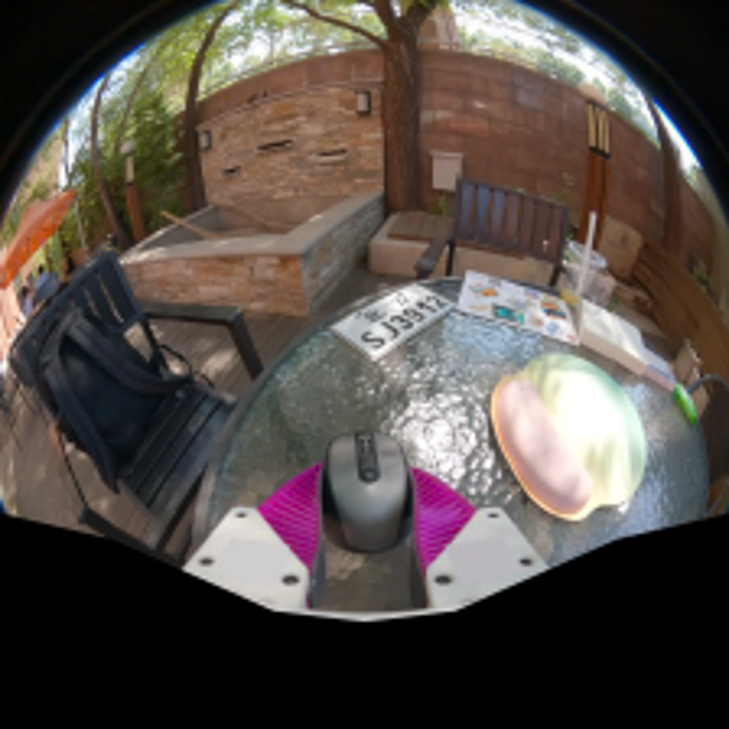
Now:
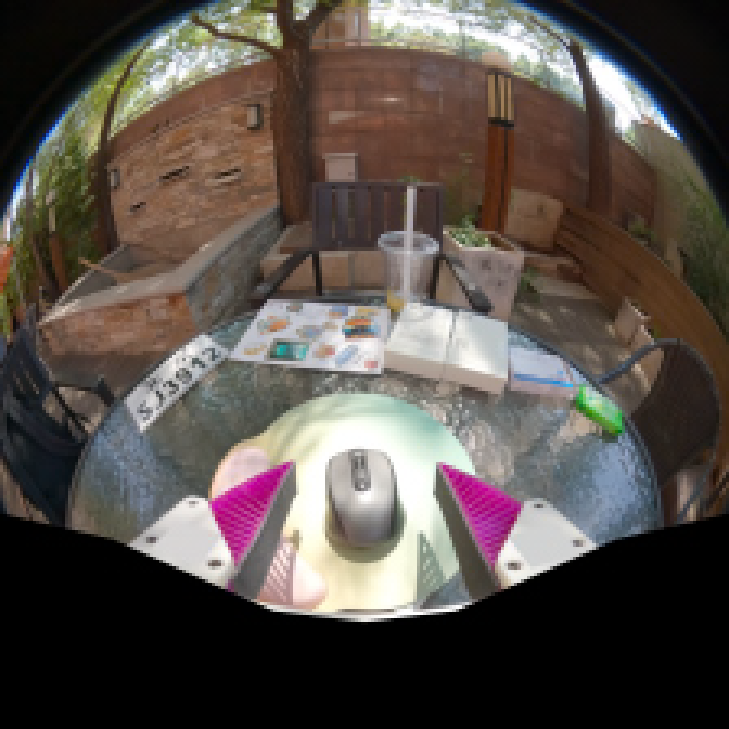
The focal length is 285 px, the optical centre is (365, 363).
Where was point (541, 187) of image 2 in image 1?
[625, 218]
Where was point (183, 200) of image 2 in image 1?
[283, 171]
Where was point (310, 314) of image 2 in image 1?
[511, 290]
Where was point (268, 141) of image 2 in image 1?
[377, 128]
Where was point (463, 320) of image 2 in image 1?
[616, 320]
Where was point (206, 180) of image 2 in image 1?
[309, 156]
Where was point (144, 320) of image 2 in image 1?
[245, 277]
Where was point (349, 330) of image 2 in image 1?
[546, 309]
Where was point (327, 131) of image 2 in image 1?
[434, 129]
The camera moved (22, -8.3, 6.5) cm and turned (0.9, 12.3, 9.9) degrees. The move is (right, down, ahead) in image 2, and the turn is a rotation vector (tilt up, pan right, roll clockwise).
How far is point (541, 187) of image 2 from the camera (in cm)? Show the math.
Match in image 1: (625, 218)
Lens distortion: too large to triangulate
Depth by eye ≈ 240.5 cm
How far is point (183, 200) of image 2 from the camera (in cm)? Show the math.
Match in image 1: (283, 171)
Lens distortion: too large to triangulate
Depth by eye ≈ 239.0 cm
